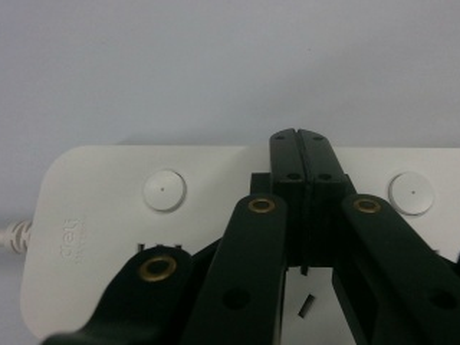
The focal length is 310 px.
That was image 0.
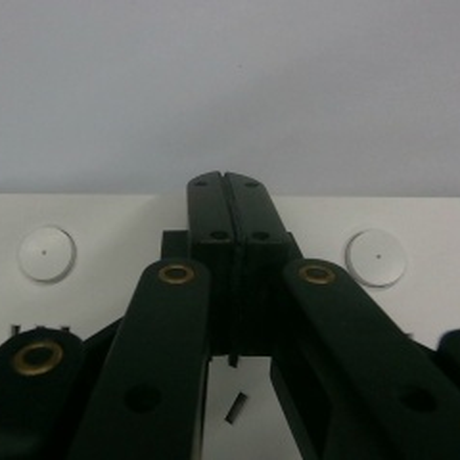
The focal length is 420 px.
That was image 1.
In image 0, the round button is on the right.
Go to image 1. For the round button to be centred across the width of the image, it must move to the left.
